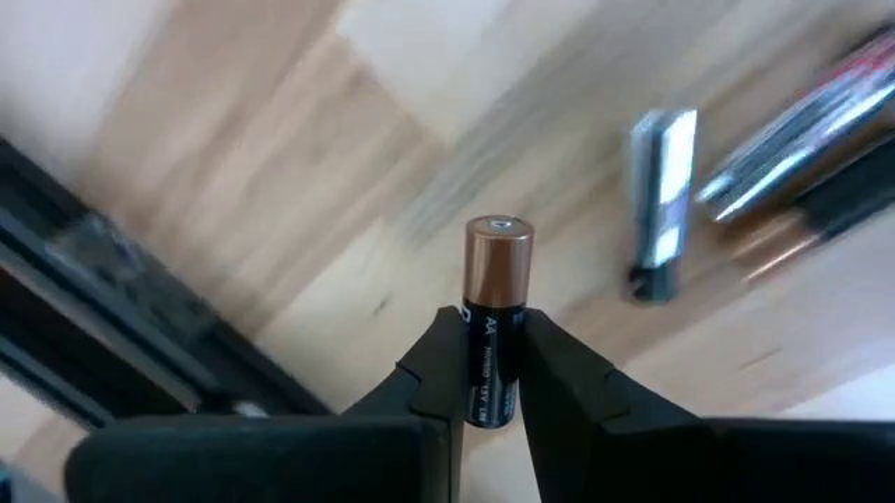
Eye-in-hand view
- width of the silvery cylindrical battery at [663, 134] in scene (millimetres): 13
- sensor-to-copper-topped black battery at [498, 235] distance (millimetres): 84
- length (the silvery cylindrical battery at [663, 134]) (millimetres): 51
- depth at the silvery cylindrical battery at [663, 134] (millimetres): 104
